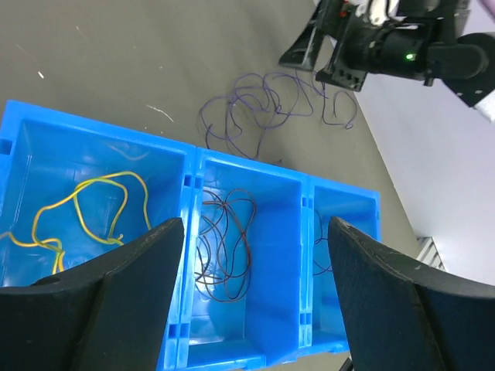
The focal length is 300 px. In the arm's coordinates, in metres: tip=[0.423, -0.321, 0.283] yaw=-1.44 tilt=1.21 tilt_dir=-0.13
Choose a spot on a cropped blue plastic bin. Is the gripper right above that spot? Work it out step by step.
Cropped blue plastic bin: at (251, 332)
Spot straight below the gripper: (134, 249)
Gap right in the picture ≈ 0.160 m
Gap up in the picture ≈ -0.107 m
Picture right, in the arm's axes = (cos(yaw), sin(yaw)) = (cos(-1.44), sin(-1.44)) = (0.130, -0.991)
Picture up, in the arm's axes = (-sin(yaw), cos(yaw)) = (0.991, 0.130)
Move = gap right * picture right + gap up * picture up = 0.160 * (0.130, -0.991) + (-0.107) * (0.991, 0.130) = (-0.085, -0.172) m
New position = tip + move = (0.423, -0.321) + (-0.085, -0.172) = (0.338, -0.493) m
Length of the move = sqrt((-0.085)^2 + (-0.172)^2) = 0.192 m
Lined up (within 0.02 m)? 0.192 >= 0.02, so no
